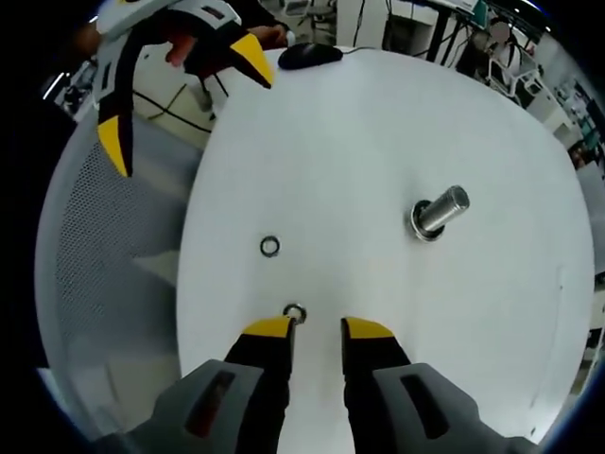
[INFO] farther from lens, the single steel bolt at (x=440, y=212) or the spot at (x=441, y=178): The spot at (x=441, y=178).
[INFO] the spot at (x=378, y=90) camera range: 21.6cm.
[INFO] the spot at (x=429, y=351) range from camera: 13.3cm.
[INFO] deeper of the spot at (x=304, y=381) and the spot at (x=221, y=302): The spot at (x=221, y=302).
[INFO] the spot at (x=298, y=309) camera range: 15.3cm.
[INFO] camera depth of the spot at (x=301, y=337): 14.7cm.
